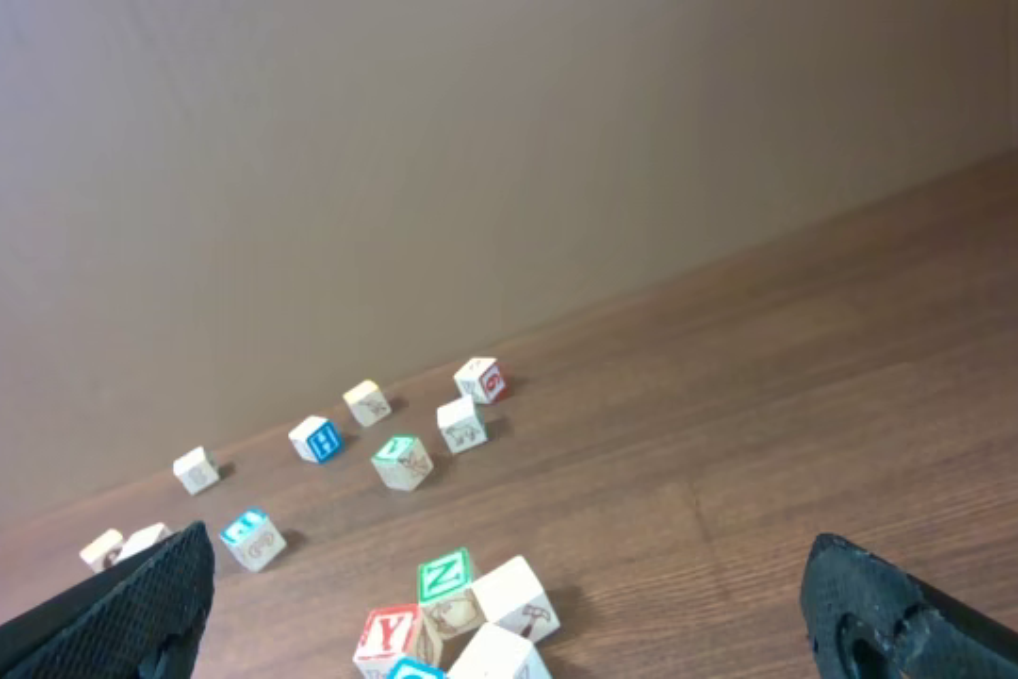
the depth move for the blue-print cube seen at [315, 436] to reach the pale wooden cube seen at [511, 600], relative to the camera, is closer
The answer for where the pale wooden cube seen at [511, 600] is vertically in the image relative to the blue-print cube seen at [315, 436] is down.
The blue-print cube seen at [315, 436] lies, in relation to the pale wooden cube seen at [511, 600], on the left side of it in the image.
